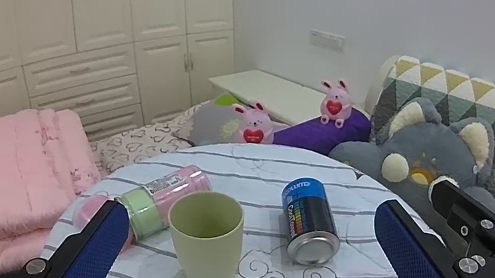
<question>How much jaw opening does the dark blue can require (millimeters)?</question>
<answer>60 mm</answer>
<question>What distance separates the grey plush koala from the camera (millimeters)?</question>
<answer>761 mm</answer>
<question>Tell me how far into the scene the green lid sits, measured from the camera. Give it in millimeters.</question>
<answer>354 mm</answer>
